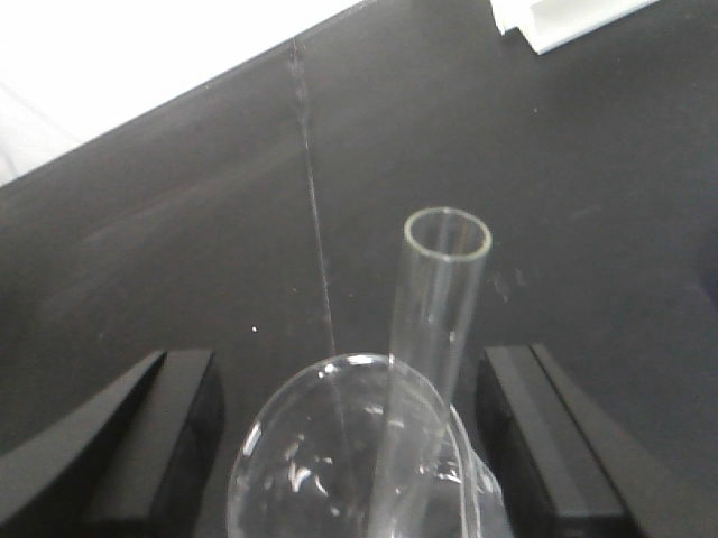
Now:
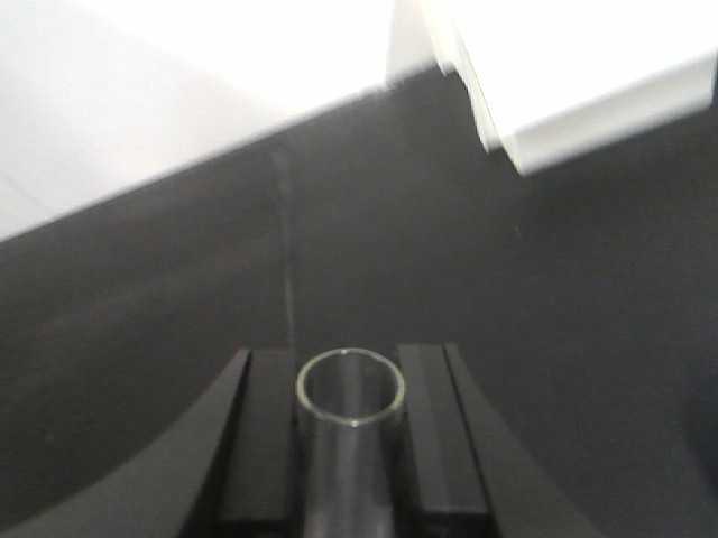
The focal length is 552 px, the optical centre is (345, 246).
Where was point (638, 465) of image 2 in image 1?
[652, 308]
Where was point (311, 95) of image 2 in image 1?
out of view
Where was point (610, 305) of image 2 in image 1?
[627, 168]
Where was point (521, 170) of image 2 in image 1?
[537, 48]
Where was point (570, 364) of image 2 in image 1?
[587, 226]
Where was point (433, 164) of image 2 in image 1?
[449, 53]
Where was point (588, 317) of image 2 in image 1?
[605, 182]
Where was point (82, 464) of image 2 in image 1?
[137, 355]
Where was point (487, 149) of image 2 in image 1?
[502, 30]
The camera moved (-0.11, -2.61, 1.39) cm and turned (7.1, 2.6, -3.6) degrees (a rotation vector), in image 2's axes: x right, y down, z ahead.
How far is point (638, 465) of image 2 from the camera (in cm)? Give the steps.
In image 1: (652, 308)
Lens distortion: small
With the camera's turn undone = (652, 308) rotated by (-7.1, -2.6, 3.6) degrees = (620, 395)
Shift in y = 395 - 465 = -70 px
Pixels from centre = 395 - 246 = 149 px
Depth = (focal length · move down - pixels from centre · move ahead) / shift = (552 · (-2.61) - 149 · 1.39) / (-70) = (-1440.72 - 207.11) / (-70) = -1647.83 / (-70) = 23.5 cm
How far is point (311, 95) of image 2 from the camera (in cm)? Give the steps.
In image 1: out of view, so can't triangulate
Depth ≈ 56.7 cm
